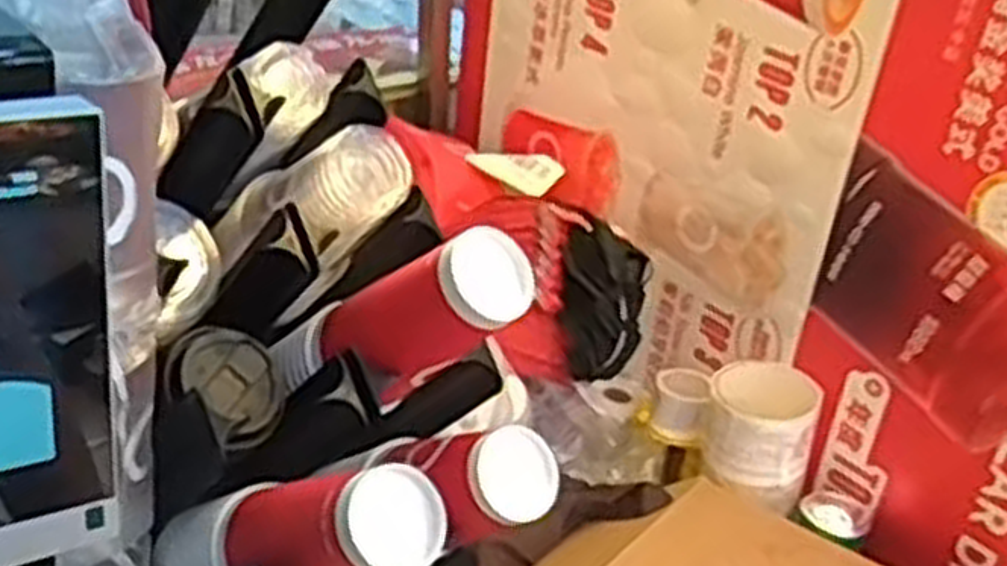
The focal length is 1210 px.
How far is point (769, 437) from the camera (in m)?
0.962
